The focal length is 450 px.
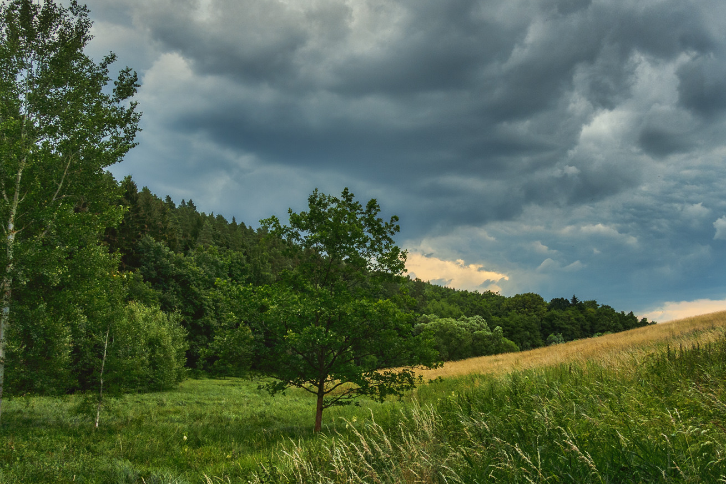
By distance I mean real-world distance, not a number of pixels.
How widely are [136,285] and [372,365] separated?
27381 millimetres

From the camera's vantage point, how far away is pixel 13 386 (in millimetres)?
19281

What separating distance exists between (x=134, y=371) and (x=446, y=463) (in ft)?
56.6

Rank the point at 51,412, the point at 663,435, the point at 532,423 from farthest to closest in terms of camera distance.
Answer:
the point at 51,412
the point at 532,423
the point at 663,435

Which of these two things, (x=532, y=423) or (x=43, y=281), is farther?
(x=43, y=281)

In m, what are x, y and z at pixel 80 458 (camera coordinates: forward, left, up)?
(13.13, 7.31, -5.81)

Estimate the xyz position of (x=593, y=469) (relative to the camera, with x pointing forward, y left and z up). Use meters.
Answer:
(4.40, -2.46, -2.42)

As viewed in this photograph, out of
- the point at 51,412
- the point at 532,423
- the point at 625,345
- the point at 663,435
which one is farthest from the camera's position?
the point at 51,412

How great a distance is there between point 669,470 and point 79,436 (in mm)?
18144

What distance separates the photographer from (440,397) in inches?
568

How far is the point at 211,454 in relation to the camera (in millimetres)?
13560

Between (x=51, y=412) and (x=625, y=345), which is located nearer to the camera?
(x=625, y=345)

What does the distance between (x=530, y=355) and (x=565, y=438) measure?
26.2 meters

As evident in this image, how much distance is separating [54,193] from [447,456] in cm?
2102

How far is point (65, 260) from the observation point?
19.8 meters

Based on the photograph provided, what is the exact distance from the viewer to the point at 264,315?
13939 mm

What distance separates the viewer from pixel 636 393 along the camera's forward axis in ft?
25.0

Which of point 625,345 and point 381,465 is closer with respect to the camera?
point 381,465

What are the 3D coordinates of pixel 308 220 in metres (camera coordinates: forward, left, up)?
(15.32, 1.59, 0.65)

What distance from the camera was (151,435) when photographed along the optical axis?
1680 cm

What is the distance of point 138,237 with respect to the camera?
5670cm

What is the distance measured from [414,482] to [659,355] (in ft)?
27.3

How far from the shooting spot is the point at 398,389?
48.8 ft
